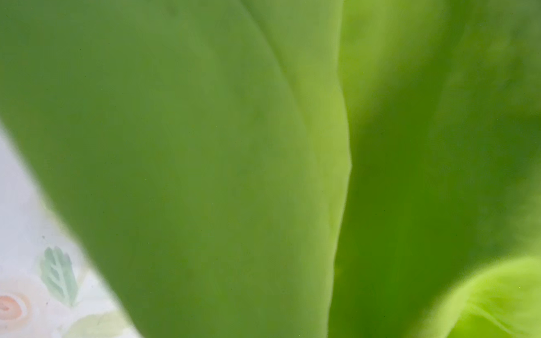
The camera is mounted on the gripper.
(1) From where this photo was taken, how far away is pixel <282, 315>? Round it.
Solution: ~0.08 m
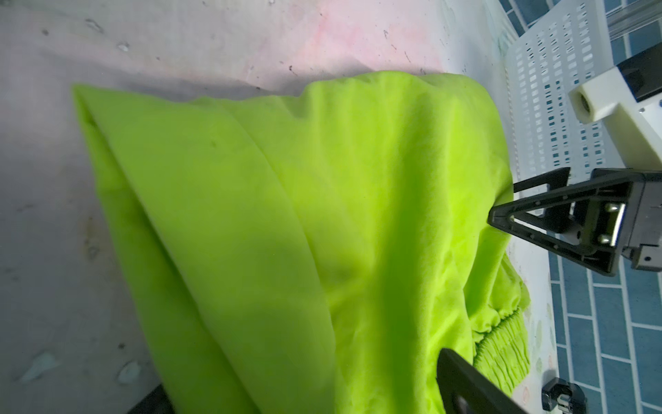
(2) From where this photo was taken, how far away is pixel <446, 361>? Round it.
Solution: ~0.08 m
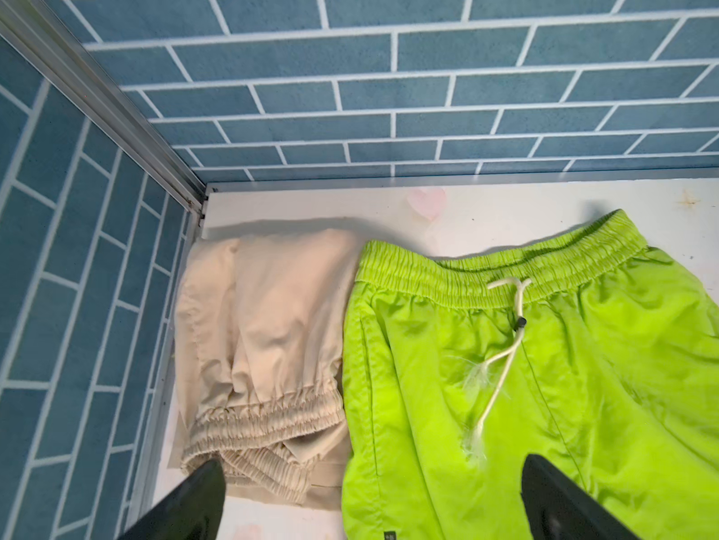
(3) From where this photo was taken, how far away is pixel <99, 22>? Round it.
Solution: ~0.29 m
